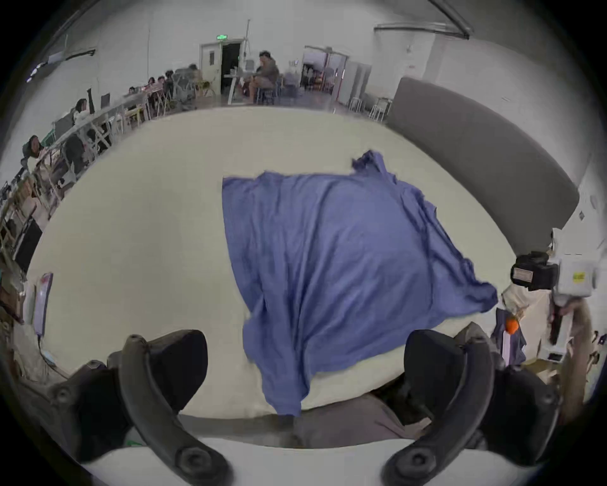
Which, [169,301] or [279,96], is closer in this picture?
[169,301]

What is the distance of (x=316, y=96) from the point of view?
563.3cm

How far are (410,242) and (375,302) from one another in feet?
0.55

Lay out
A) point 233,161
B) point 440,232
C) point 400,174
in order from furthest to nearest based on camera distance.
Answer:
point 400,174 → point 233,161 → point 440,232

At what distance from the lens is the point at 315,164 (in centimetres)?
47.9

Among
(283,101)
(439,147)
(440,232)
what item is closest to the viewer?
(440,232)

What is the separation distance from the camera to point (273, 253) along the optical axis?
27.2 centimetres

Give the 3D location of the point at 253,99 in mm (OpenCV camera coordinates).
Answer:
(-1112, -3179, 3050)

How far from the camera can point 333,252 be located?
28.6 centimetres

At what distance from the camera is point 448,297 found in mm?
264

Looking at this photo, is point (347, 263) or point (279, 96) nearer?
point (347, 263)

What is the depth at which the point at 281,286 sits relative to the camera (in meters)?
0.24

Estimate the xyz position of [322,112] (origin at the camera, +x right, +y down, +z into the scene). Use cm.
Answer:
(13.9, -96.6, 109.6)

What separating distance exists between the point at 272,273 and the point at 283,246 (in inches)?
1.97

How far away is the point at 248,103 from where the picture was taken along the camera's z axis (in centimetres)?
310.8

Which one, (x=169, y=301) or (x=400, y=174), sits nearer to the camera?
(x=169, y=301)

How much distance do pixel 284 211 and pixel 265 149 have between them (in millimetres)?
300

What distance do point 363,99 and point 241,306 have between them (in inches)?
287.41

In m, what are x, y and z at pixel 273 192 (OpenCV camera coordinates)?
(-0.062, -0.106, 0.360)

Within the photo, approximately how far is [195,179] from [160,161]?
0.22m

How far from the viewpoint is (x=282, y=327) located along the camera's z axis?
0.674ft

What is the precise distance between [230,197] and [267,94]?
487.5 centimetres

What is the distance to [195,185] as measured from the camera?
351 mm
